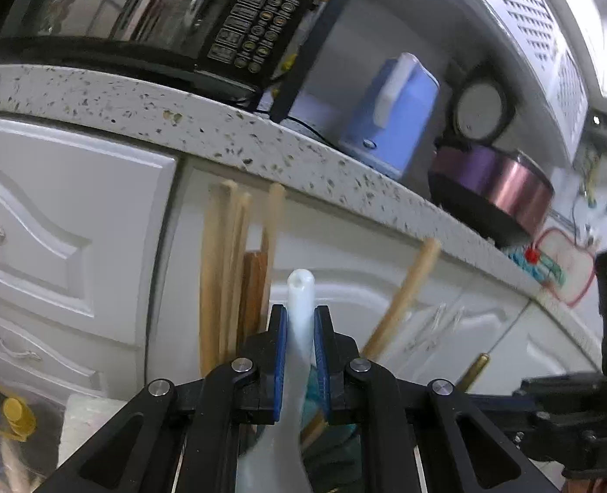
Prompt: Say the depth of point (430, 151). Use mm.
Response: 678 mm

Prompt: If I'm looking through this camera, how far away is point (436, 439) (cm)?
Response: 4.7 cm

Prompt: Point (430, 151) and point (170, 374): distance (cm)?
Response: 80.2 cm

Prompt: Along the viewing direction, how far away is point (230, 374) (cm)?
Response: 7.1 cm

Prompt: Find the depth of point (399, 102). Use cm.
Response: 42.7 cm

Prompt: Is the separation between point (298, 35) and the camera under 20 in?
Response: Yes

